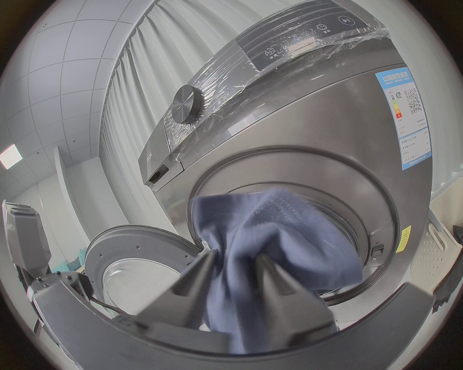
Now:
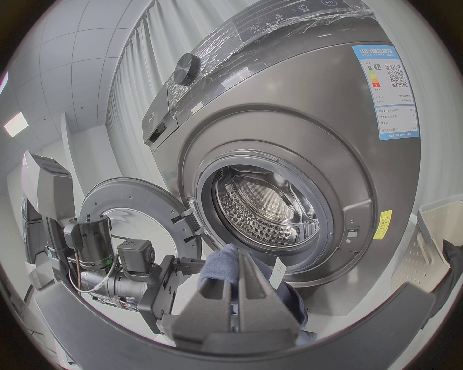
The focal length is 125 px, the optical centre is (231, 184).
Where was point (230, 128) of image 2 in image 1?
[248, 171]
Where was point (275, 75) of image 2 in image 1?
[298, 111]
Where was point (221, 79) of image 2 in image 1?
[234, 116]
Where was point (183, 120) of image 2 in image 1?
[189, 163]
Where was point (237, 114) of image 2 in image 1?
[255, 156]
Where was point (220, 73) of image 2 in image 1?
[231, 109]
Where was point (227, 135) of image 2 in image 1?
[244, 178]
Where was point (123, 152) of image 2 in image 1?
[120, 185]
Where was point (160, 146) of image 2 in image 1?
[164, 187]
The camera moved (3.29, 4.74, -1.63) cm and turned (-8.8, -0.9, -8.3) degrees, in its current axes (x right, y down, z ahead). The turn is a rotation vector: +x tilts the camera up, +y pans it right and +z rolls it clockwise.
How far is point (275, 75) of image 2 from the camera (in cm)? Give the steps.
Match in image 1: (298, 111)
Lens distortion: too large to triangulate
Depth ~ 11.5 cm
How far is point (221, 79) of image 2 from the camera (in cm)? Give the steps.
Match in image 1: (234, 116)
Lens distortion: too large to triangulate
Depth ~ 14.8 cm
